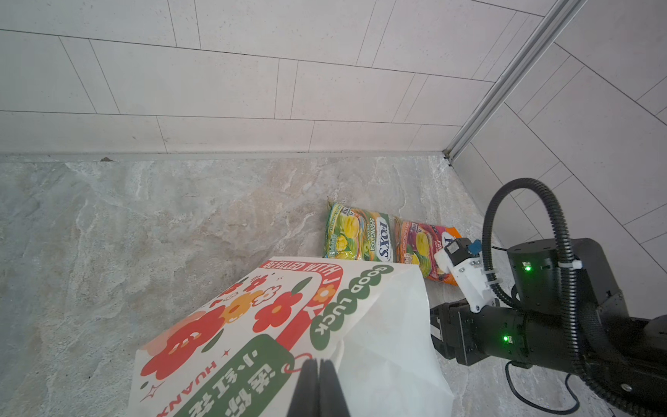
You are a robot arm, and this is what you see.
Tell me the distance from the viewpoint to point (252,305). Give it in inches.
Roughly 8.5 in.

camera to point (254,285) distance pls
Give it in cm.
It's 26.7 cm away.

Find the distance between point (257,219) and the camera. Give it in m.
I'd say 0.501 m.

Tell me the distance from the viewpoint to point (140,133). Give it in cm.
The depth is 51.1 cm.

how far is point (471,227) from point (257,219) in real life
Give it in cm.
It comes to 51.7 cm.

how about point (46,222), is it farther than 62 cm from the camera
no

